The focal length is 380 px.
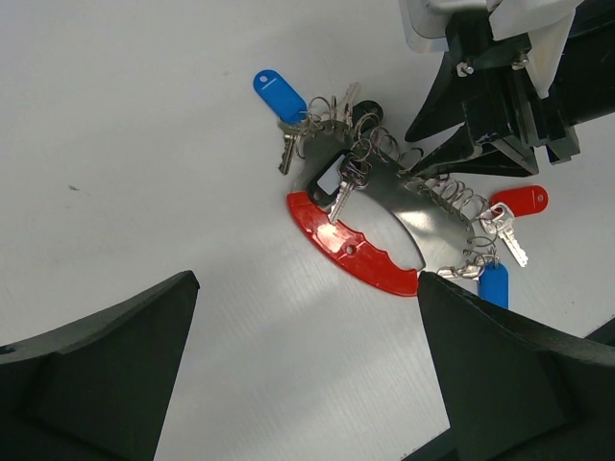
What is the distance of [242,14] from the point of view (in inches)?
11.38

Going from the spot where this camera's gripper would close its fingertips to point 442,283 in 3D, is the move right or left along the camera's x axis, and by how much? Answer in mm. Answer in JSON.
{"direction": "right", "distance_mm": 49}

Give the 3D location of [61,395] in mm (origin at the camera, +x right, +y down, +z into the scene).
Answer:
(-45, 29, 71)

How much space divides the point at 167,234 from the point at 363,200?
0.14 meters

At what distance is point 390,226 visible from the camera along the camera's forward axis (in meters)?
0.27

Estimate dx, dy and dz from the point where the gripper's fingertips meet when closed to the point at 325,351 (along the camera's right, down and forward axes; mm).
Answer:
(19, 59, 113)

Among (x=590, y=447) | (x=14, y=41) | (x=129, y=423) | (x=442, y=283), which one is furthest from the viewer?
(x=14, y=41)

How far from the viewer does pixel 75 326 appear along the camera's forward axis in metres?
0.09

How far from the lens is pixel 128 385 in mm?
97

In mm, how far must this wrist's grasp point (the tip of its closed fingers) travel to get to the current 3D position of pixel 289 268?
118

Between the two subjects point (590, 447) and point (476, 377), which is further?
point (476, 377)

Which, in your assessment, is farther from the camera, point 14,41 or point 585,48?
point 14,41

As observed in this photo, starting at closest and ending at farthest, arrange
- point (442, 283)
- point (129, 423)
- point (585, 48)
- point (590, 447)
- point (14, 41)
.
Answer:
point (590, 447)
point (129, 423)
point (442, 283)
point (585, 48)
point (14, 41)

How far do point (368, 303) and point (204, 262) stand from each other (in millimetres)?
118

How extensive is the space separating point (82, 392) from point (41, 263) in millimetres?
220

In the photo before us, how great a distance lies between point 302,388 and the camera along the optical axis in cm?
25.9

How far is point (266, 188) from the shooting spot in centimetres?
27.3

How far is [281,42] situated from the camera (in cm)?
28.8

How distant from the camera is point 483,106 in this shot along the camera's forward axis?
168mm

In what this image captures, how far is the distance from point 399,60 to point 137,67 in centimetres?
19.8

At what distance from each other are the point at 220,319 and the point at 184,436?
79mm

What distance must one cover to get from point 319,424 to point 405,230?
0.15 meters

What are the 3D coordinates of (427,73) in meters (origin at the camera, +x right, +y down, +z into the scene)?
(0.100, -0.131, 0.291)

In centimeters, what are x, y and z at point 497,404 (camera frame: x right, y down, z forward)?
(4.6, 3.8, 8.6)

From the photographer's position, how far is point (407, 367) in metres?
0.27

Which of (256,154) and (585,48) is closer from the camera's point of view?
(585,48)

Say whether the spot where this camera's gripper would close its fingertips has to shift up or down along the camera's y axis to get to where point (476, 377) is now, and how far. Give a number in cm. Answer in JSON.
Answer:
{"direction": "down", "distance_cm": 1.9}
